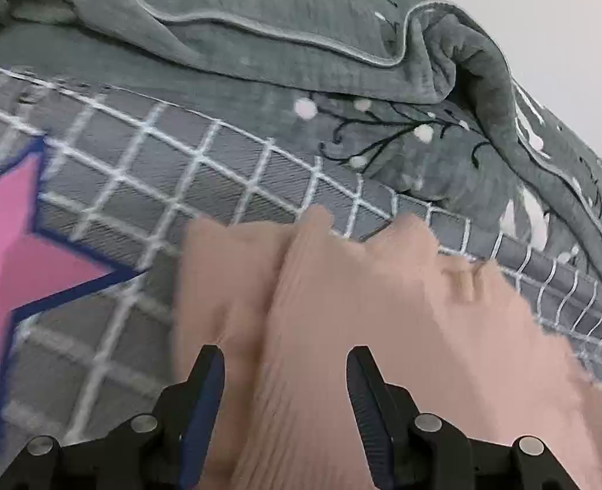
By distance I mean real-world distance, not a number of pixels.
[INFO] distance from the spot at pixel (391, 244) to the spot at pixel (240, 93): 17 centimeters
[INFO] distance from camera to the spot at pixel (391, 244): 27 centimeters
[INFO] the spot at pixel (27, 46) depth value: 20 centimeters
